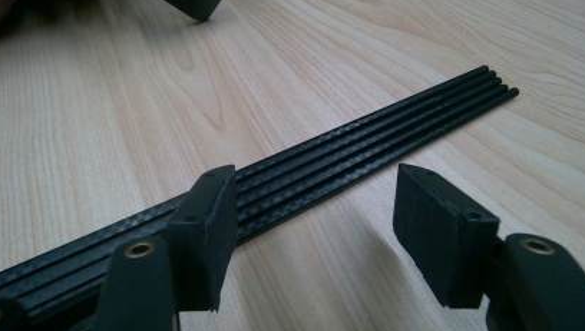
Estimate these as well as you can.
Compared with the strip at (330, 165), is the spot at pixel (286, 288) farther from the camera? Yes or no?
no
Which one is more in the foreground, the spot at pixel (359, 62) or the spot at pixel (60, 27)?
That would be the spot at pixel (359, 62).
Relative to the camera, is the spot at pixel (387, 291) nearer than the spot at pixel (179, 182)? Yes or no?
yes
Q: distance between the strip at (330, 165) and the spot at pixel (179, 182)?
~63 mm
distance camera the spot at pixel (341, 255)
Roughly 110 mm.
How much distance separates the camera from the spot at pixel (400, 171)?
The depth is 92 mm.
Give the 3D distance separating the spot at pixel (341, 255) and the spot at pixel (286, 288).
About 23 mm, straight-line.
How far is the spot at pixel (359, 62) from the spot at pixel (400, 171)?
They're about 96 mm apart.
